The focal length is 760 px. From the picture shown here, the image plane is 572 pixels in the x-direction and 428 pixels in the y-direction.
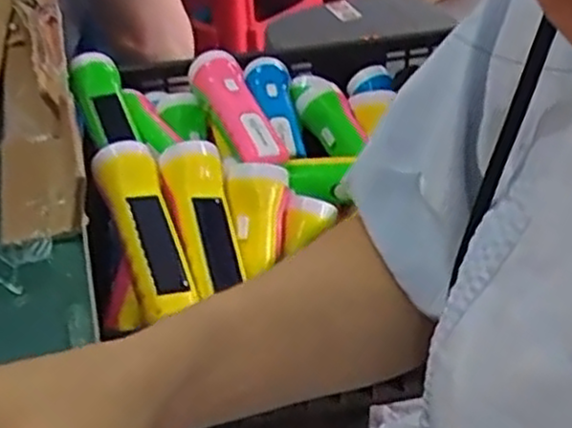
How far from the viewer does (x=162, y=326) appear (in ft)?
1.00

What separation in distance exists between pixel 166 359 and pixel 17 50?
495mm

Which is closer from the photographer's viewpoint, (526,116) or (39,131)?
(526,116)

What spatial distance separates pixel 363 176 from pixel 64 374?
18.0 centimetres

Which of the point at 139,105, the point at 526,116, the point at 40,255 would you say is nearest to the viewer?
the point at 526,116

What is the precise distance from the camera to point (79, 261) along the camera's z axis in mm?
497

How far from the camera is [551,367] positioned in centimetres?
20.1

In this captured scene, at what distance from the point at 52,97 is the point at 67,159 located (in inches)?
2.04

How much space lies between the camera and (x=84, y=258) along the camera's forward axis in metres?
0.50

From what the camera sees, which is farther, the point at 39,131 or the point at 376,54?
the point at 376,54

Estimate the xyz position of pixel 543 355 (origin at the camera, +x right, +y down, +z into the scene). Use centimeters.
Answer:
(6.9, 3.8, 20.4)

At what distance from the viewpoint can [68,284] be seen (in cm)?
48.4

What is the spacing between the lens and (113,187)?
24.49 inches

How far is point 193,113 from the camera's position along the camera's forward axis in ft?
2.54

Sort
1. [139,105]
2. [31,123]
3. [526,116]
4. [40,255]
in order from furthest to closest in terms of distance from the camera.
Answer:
[139,105]
[31,123]
[40,255]
[526,116]

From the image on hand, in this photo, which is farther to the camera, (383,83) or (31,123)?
(383,83)

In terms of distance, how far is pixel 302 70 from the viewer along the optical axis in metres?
0.86

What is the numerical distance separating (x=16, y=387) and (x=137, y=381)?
40mm

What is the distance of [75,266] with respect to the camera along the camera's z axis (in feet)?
1.61

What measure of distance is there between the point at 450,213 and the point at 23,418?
19.3 centimetres

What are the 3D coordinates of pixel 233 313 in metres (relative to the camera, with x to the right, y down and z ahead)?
(-0.022, 0.042, 0.324)

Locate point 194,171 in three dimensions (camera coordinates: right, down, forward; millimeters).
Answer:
(-75, -35, 628)
